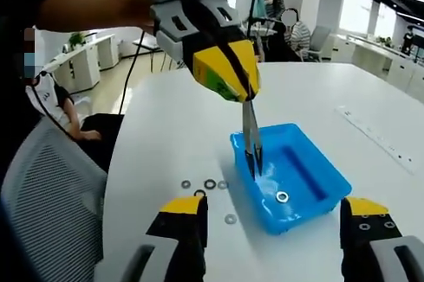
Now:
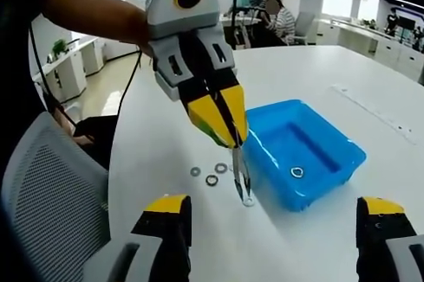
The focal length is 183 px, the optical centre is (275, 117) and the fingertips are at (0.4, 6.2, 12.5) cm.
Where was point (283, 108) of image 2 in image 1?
[279, 131]
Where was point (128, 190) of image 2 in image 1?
[124, 198]
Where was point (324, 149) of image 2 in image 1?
[314, 175]
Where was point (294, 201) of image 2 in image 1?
[274, 225]
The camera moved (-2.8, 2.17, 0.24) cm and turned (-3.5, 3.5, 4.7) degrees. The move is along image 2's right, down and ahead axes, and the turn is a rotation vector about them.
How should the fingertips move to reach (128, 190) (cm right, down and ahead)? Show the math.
In image 1: (124, 198)
Lens distortion: too large to triangulate
Depth by eye ≈ 18.5 cm
Right of the camera ≈ -21.3 cm
Down from the camera ≈ 10.6 cm
Offset = (right, down, depth) - fingertips = (-21.3, 10.6, 18.5) - (0.4, 6.2, 12.5) = (-21.7, 4.4, 6.0) cm
Is that point where the fingertips would close? no
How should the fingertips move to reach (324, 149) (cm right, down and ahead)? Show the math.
In image 1: (314, 175)
Lens distortion: small
With the camera's turn undone = (314, 175) rotated by (3.5, -3.5, -4.7) degrees = (306, 160)
Shift in x = 306 - 324 = -18 px
Pixels from centre = 306 - 275 = 31 px
Depth = (focal length × move right - pixels from centre × move ahead) / shift = (183 × (-2.8) - 31 × 0.24) / (-18) = (-512.4 - 7.44) / (-18) = -519.84 / (-18) = 28.9 cm
Right of the camera ≈ 7.9 cm
Down from the camera ≈ 5.2 cm
Offset = (right, down, depth) - fingertips = (7.9, 5.2, 28.9) - (0.4, 6.2, 12.5) = (7.5, -1.0, 16.4) cm
Is that point where the fingertips would close? no
